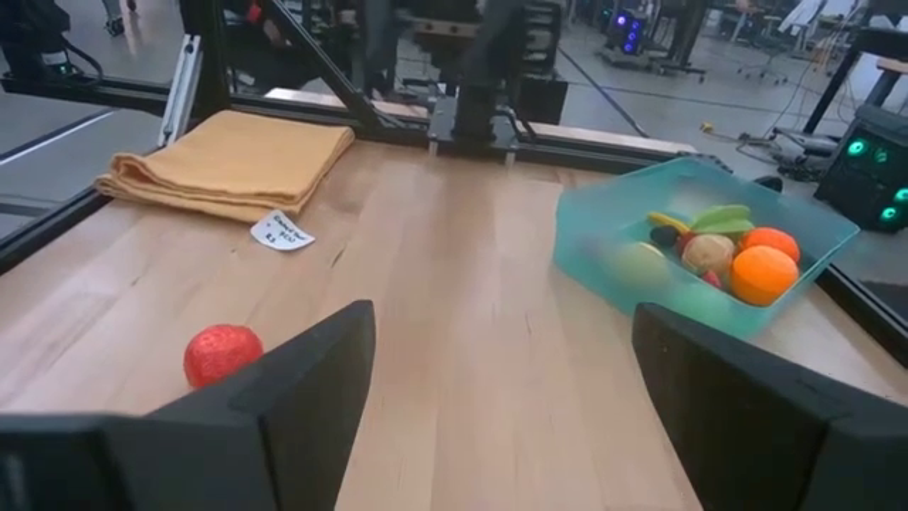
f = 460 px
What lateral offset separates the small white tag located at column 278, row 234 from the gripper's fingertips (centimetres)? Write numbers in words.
left by seventeen centimetres
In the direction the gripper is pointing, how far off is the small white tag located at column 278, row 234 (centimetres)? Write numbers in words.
thirty centimetres
